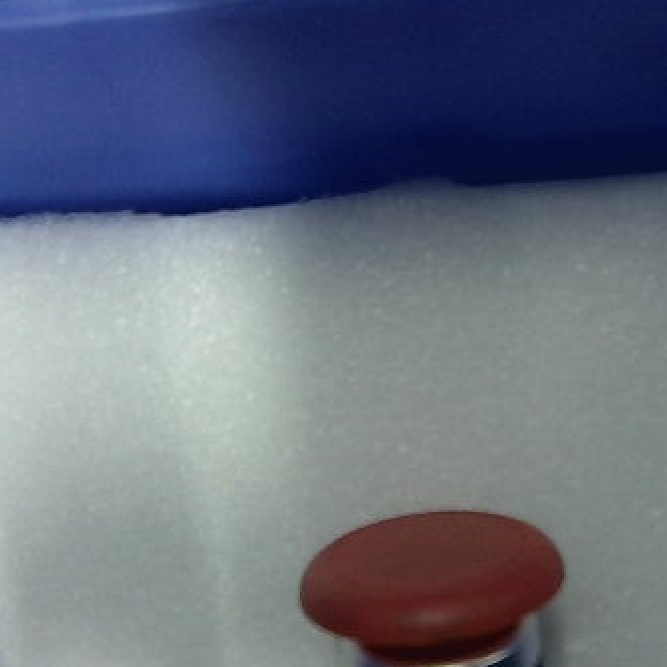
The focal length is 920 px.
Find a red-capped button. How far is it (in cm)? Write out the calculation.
Location: (443, 584)
Opposite edges: (302, 586), (558, 586)
Apparent size = 558 - 302 = 256 px
True size ~ 3.7 cm
Depth = focal length * true size / apparent size = 920 * 3.7 / 256 = 13.3 cm
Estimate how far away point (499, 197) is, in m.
0.149
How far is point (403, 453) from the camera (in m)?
0.154
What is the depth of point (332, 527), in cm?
15.5
